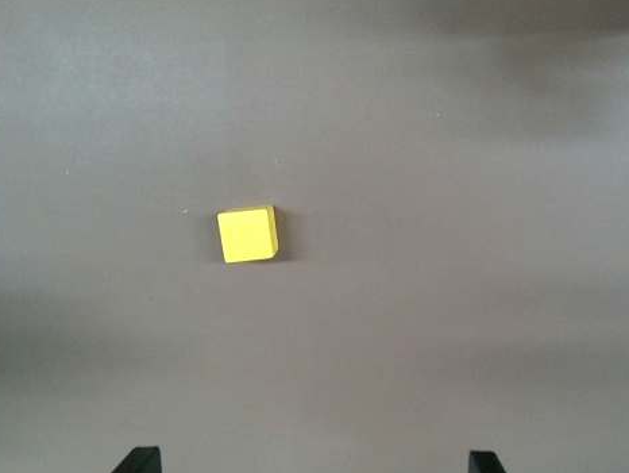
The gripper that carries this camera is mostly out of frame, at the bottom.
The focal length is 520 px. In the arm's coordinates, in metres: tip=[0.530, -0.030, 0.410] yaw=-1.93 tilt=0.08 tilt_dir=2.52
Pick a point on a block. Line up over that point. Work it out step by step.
Block: pixel (247, 230)
Spot straight below the gripper: (348, 255)
Error right in the picture ≈ -0.097 m
Error up in the picture ≈ 0.033 m
Picture right, in the arm's axes = (cos(yaw), sin(yaw)) = (cos(-1.93), sin(-1.93)) = (-0.352, -0.936)
Picture up, in the arm's axes = (-sin(yaw), cos(yaw)) = (0.936, -0.352)
Move = error right × picture right + error up × picture up = -0.097 × (-0.352, -0.936) + 0.033 × (0.936, -0.352) = (0.065, 0.079) m
Goal = tip + move = (0.530, -0.030) + (0.065, 0.079) = (0.595, 0.049) m
Length of the move = √(0.065² + 0.079²) = 0.102 m
Lined up before moving (within 0.02 m)? 0.102 ≥ 0.02, so no
